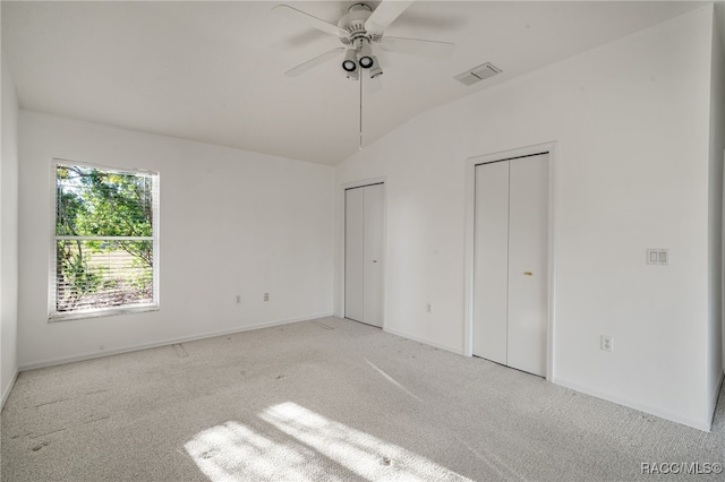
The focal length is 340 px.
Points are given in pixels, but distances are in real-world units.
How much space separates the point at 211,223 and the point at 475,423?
3.74 metres

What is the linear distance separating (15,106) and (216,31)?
2.11m

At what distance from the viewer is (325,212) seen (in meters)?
5.59

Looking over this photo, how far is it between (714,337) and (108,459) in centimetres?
426

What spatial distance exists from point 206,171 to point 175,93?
129cm

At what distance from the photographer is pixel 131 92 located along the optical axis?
3098 millimetres

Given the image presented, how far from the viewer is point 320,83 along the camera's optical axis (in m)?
3.26

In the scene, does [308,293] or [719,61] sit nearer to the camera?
[719,61]

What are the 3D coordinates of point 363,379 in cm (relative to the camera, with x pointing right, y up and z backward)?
(1, -128, -313)

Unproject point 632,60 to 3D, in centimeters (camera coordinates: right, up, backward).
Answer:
(209, 140, -262)

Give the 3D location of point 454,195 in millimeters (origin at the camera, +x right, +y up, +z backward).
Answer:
(1060, 527, -3881)

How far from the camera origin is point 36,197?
3285mm

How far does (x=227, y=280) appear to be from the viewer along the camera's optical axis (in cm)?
454

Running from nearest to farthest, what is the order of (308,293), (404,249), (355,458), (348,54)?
(355,458) < (348,54) < (404,249) < (308,293)

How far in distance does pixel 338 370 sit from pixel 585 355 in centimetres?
220

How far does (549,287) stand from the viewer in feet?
10.1

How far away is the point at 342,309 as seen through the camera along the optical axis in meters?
5.53

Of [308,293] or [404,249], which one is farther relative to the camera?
[308,293]

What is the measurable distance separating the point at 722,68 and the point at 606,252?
1.78m

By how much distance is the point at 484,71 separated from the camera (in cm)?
318

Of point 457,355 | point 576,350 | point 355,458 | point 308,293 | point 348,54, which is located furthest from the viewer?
point 308,293

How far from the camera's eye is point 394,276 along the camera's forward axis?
15.1ft

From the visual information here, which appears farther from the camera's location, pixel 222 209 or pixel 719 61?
pixel 222 209
